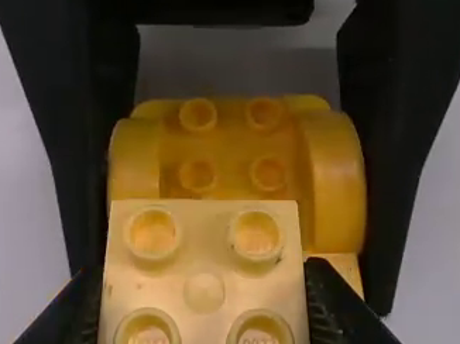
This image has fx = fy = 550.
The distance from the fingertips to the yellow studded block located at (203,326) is 0.01 metres.
